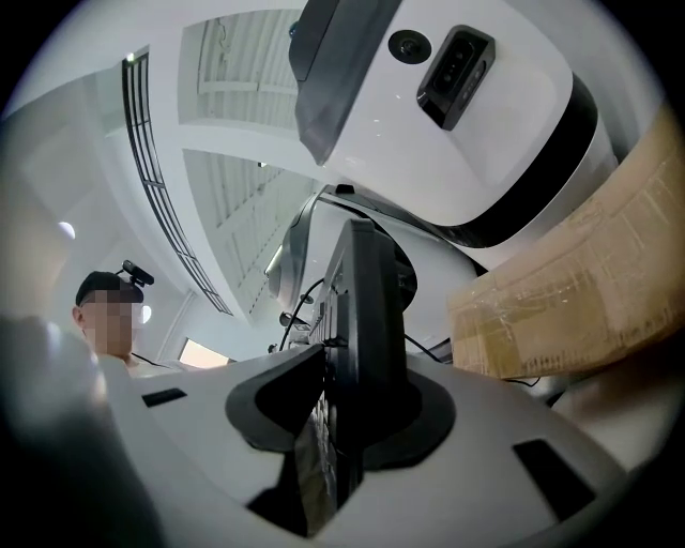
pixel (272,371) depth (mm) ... 67
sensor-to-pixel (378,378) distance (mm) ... 58
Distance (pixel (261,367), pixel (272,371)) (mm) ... 7
